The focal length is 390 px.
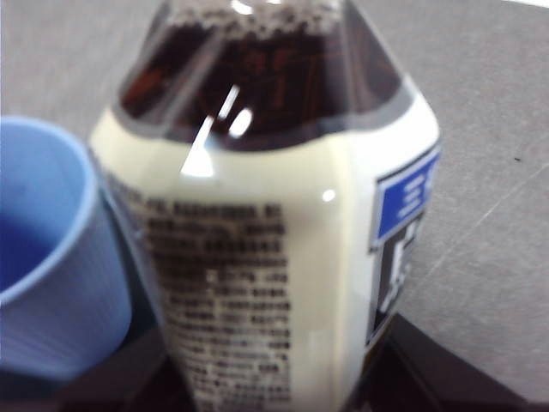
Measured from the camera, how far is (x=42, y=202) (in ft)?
0.575

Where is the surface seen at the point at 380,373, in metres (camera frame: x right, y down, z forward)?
(0.023, 0.039, 0.091)

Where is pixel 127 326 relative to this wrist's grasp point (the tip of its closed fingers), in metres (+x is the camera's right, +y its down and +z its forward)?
(-0.079, 0.032, 0.075)

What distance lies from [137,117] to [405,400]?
75mm

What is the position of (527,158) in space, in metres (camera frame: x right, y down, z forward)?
(0.204, -0.039, 0.322)

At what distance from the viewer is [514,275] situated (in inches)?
10.10

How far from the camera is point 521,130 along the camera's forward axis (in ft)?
1.124

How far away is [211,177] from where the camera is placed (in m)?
0.054

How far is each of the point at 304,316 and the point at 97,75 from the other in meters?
0.344

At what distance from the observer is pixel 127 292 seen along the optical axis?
0.601 ft

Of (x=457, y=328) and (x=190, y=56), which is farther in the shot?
(x=457, y=328)

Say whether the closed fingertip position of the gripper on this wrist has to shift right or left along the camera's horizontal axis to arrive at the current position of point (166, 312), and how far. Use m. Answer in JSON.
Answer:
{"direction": "left", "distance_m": 0.020}

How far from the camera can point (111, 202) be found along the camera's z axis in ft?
0.202

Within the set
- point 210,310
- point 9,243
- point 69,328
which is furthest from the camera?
point 9,243

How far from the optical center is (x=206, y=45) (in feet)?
0.220

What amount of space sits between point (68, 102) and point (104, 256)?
225mm

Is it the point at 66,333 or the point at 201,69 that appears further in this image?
the point at 66,333

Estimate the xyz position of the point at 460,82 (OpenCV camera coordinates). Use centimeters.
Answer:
(17.3, -11.8, 37.7)

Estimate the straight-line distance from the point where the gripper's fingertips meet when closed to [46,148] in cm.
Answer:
11.3

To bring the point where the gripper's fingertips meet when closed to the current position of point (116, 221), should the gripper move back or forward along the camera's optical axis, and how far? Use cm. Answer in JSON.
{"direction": "forward", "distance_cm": 3.9}

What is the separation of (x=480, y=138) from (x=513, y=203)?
0.069m

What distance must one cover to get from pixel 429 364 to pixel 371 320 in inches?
0.64

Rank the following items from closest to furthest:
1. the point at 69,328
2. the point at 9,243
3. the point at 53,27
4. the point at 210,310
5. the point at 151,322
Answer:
1. the point at 210,310
2. the point at 69,328
3. the point at 9,243
4. the point at 151,322
5. the point at 53,27

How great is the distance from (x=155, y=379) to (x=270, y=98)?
0.192ft

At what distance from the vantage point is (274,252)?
5.6cm

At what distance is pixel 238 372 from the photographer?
0.065 m

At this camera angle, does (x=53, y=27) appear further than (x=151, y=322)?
Yes
